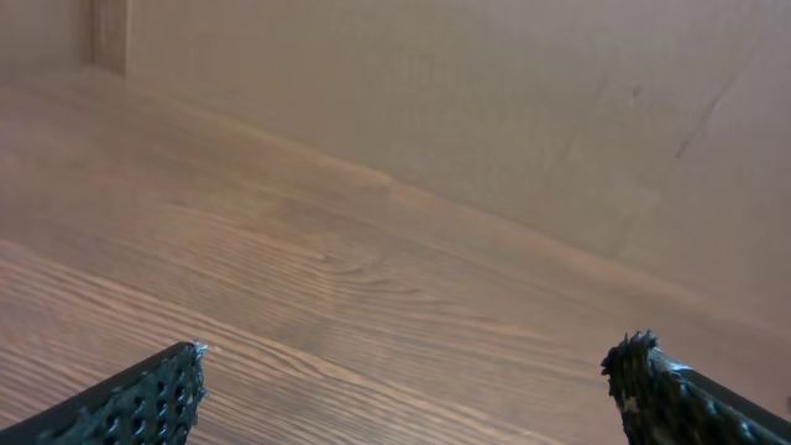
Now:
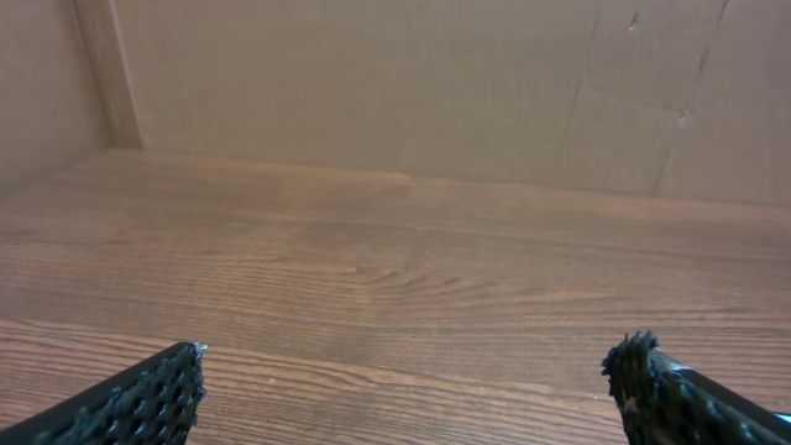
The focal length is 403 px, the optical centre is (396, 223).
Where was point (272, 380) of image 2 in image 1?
[218, 348]
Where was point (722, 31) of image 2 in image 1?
[705, 126]
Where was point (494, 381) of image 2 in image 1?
[436, 397]
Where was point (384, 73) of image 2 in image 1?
[395, 73]
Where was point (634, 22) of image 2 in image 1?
[635, 95]
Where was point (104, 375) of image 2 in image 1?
[36, 304]
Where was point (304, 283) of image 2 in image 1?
[269, 259]
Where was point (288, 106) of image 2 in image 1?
[291, 78]
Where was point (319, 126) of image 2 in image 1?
[317, 106]
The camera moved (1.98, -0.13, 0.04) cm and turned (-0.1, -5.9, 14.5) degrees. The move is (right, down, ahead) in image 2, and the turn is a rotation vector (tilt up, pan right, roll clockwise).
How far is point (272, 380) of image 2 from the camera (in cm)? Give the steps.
Same point in image 1: (218, 348)
Lens distortion: small
With the camera's turn undone = (218, 348) rotated by (0.1, 5.9, -14.5) degrees = (300, 377)
Shift in x = 300 − 272 = 28 px
Pixels from centre = 300 − 396 = -96 px
Depth = (focal length × move right − pixels from centre × move ahead) / shift = (403 × 1.98 − (-96) × 0.04) / 28 = (797.94 − (-3.84)) / 28 = 801.78 / 28 = 28.6 cm
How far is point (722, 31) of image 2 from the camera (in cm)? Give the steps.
Same point in image 1: (705, 126)
Lens distortion: small
With the camera's turn undone = (705, 126) rotated by (0.1, 5.9, -14.5) degrees = (738, 30)
Shift in x = 738 − 722 = 16 px
Pixels from centre = 738 − 396 = 342 px
Depth = (focal length × move right − pixels from centre × move ahead) / shift = (403 × 1.98 − 342 × 0.04) / 16 = (797.94 − 13.68) / 16 = 784.26 / 16 = 49.0 cm
